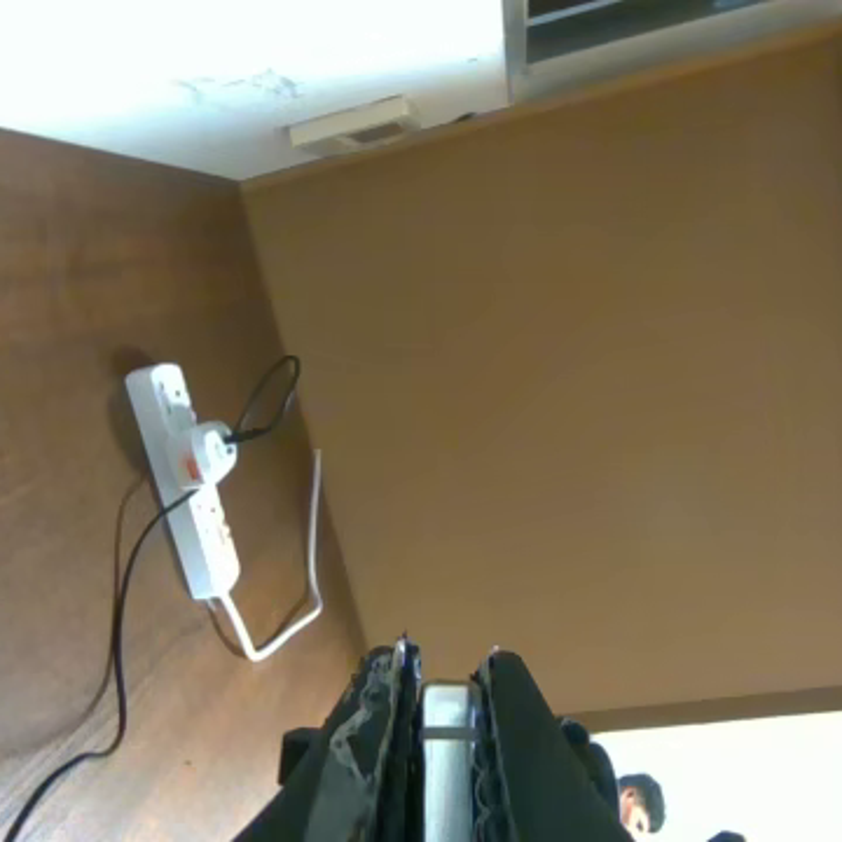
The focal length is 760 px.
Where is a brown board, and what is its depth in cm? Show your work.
Pixel: (590, 281)
Endpoints: (560, 101), (650, 721)
Size in pixels = √((650 - 560)² + (721 - 101)²) = 626 px
Actual size ≈ 83.5 cm
Depth = focal length · actual size / size in pixels = 760 · 83.5 / 626 = 101.4 cm
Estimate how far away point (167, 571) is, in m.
0.627
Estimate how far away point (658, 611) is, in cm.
103.6
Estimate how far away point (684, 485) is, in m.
0.995
